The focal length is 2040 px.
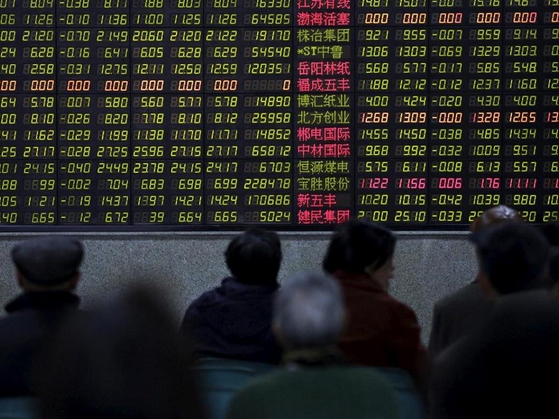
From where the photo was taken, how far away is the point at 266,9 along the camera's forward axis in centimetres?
1616

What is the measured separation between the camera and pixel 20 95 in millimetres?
16210

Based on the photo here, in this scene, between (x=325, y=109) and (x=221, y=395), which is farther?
(x=325, y=109)

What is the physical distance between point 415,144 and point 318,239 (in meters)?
1.09

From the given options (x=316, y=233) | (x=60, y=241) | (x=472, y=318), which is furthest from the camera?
(x=316, y=233)

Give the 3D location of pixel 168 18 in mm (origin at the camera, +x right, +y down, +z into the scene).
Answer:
(-881, -1511, 16137)

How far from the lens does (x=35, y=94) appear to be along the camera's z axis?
1619cm

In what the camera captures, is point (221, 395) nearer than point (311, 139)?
Yes

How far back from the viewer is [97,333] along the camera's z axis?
392cm

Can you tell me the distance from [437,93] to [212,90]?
179 cm

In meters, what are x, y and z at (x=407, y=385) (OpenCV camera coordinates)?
(0.43, 0.60, 6.92)

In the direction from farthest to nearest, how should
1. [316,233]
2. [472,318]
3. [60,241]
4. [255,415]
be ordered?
[316,233]
[472,318]
[60,241]
[255,415]

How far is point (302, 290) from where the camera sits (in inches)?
179

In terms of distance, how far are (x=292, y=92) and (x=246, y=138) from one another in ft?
1.69

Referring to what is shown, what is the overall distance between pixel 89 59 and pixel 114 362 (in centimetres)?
1249

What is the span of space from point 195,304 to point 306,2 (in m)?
7.66

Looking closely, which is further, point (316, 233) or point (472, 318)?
point (316, 233)

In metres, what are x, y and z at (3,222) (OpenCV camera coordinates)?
(-2.19, 0.10, 16.16)

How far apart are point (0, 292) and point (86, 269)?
2.43 ft

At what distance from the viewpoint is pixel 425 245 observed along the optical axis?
16.1 metres

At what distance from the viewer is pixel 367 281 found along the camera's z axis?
7709 millimetres

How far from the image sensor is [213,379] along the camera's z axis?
23.3 ft

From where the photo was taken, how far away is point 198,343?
836 centimetres
